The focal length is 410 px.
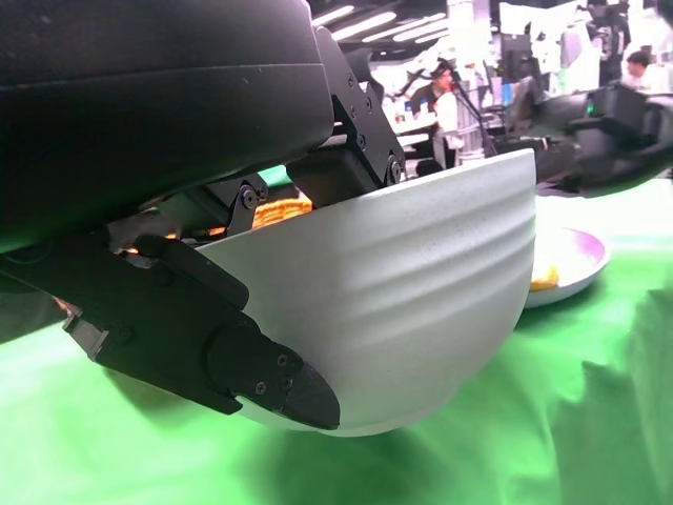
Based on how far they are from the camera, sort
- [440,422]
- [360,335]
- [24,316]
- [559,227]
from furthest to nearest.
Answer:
[24,316] → [559,227] → [440,422] → [360,335]

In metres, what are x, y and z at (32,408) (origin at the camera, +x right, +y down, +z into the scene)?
(-0.253, 0.126, 0.330)

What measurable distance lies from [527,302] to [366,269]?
0.776 ft

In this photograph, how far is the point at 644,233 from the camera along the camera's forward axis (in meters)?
0.456

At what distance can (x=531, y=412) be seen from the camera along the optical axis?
24.0 centimetres

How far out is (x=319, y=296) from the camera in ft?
0.474

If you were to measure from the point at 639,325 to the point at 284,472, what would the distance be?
0.275 metres

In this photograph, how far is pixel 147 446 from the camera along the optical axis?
0.268 metres

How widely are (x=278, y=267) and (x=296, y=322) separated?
0.070 ft

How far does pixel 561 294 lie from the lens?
322 millimetres

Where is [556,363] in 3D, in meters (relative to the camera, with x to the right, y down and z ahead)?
(0.144, 0.074, 0.277)

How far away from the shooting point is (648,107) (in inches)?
12.47

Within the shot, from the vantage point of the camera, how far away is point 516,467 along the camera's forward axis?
208mm

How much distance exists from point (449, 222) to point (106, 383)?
336 mm

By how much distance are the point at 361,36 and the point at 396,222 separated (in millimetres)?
5414

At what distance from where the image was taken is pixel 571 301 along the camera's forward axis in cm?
34.7

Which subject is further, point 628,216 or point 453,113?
point 453,113

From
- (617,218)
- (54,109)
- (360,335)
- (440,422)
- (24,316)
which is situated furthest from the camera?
(24,316)

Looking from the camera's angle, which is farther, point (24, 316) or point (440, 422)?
point (24, 316)

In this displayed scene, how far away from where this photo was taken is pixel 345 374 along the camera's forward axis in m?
0.155

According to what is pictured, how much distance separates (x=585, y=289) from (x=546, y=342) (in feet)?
0.308

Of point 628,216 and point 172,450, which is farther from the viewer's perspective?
point 628,216

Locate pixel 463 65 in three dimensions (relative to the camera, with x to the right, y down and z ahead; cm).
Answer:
(80.7, -127.3, 277.3)
